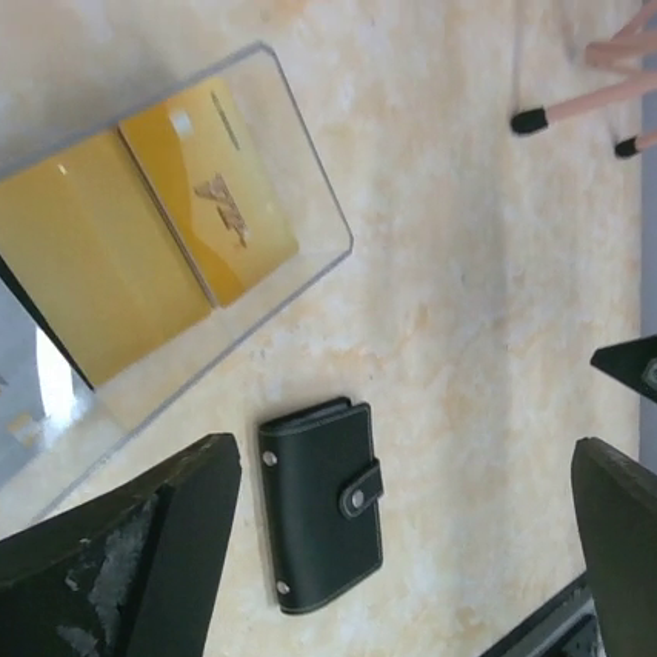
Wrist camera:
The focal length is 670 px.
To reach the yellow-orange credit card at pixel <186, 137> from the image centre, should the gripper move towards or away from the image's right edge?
away from
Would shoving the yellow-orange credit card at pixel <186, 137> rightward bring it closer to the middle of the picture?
yes
